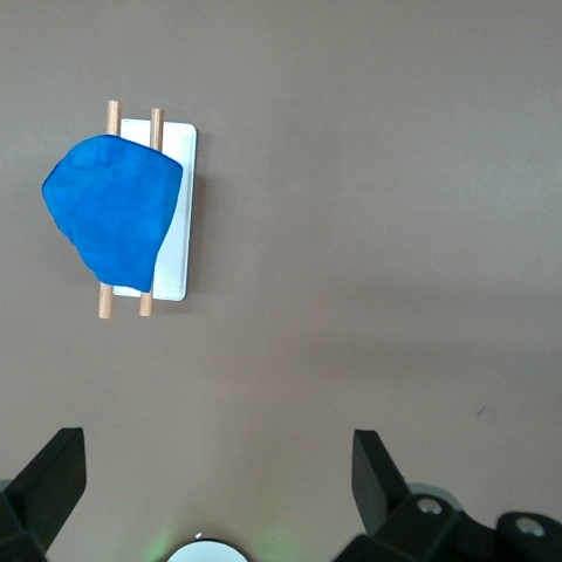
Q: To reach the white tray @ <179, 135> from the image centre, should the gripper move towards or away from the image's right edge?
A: Away from
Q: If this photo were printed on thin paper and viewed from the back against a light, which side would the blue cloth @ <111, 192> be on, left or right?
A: Right
